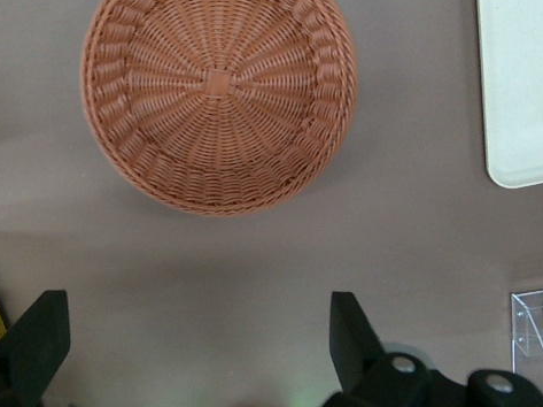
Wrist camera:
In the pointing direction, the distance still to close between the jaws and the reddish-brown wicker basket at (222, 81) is 368 mm.
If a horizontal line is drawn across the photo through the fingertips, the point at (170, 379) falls below it.
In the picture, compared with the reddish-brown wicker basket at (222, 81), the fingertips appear lower.
